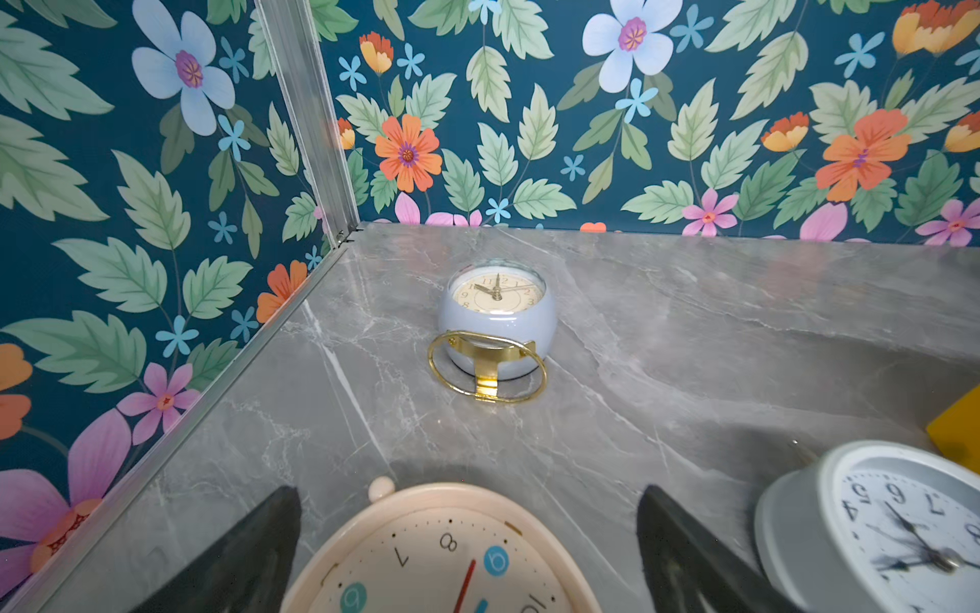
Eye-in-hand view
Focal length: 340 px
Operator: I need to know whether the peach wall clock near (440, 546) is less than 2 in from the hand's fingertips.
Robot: No.
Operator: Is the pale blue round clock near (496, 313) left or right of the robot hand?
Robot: Right.
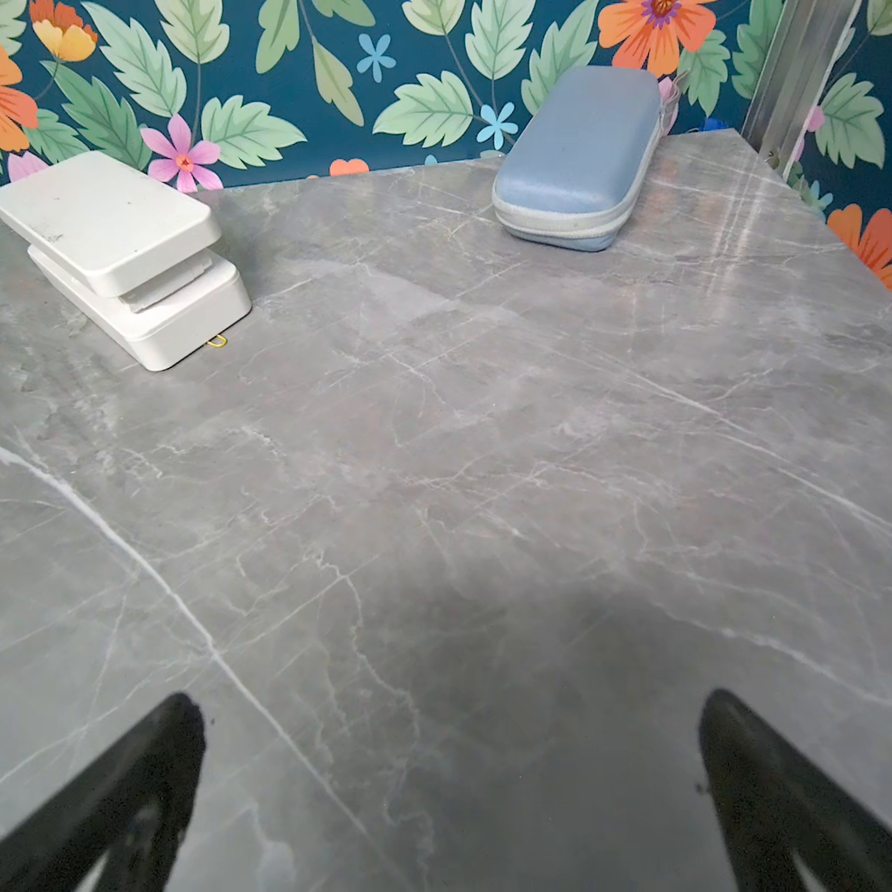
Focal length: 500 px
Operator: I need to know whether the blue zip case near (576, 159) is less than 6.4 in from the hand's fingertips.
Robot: No.
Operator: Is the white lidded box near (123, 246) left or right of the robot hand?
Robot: Left.
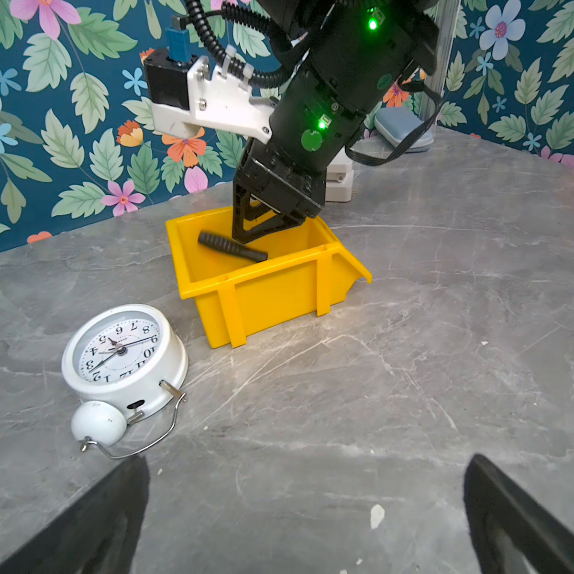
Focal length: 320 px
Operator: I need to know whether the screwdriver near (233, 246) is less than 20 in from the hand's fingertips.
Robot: Yes.
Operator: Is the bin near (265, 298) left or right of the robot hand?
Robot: Left.
